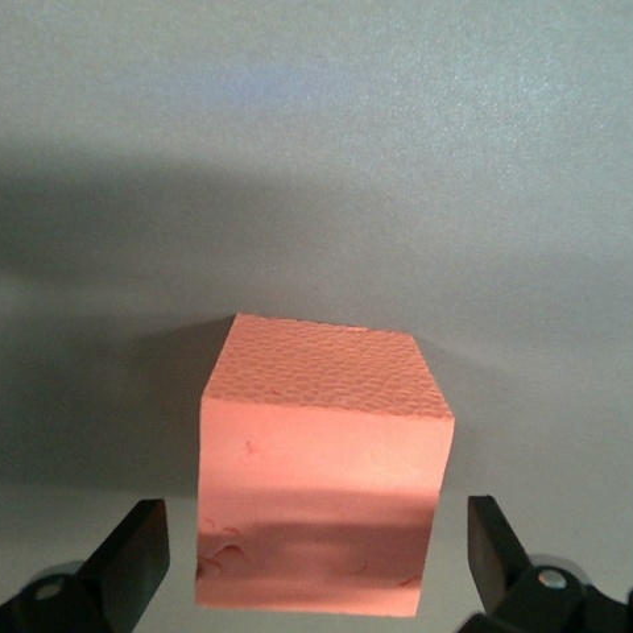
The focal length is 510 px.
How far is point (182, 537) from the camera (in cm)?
19.2
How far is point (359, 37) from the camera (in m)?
0.145
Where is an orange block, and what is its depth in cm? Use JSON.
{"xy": [327, 422], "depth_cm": 11.7}
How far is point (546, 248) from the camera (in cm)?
16.9
